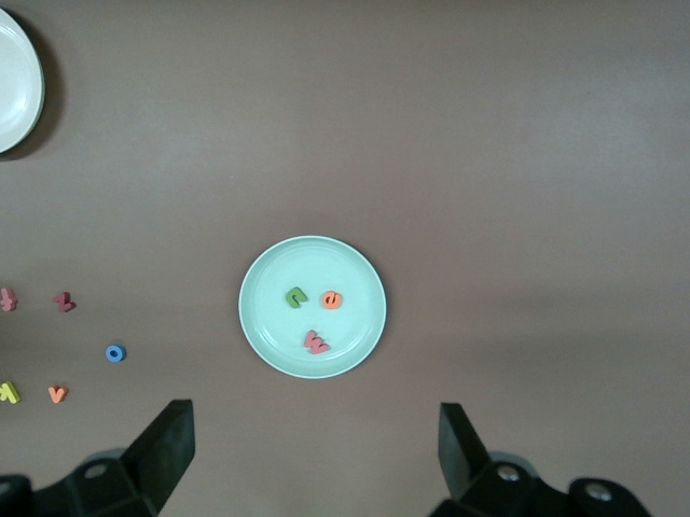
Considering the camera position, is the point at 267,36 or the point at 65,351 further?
the point at 65,351

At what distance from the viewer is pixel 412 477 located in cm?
62.3

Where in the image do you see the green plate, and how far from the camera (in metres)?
[271, 323], 0.588 metres

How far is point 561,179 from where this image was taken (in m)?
0.550

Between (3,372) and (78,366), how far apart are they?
0.116 m

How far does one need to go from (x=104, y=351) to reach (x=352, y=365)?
1.207 ft

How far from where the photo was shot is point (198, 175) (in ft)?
1.862

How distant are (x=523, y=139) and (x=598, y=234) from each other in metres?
0.165

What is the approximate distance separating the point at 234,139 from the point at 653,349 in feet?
2.129

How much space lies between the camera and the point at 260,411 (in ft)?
2.023

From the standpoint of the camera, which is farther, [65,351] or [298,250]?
[65,351]

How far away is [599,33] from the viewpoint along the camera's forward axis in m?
0.522

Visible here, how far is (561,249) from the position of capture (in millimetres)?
564

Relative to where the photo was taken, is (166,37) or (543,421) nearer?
(166,37)

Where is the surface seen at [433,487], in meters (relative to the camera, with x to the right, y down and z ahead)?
(0.130, 0.343, 0.624)

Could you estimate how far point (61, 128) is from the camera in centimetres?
56.6

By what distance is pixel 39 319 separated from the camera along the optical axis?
0.608 meters

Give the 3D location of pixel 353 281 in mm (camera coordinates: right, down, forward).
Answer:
(7, 29, 574)
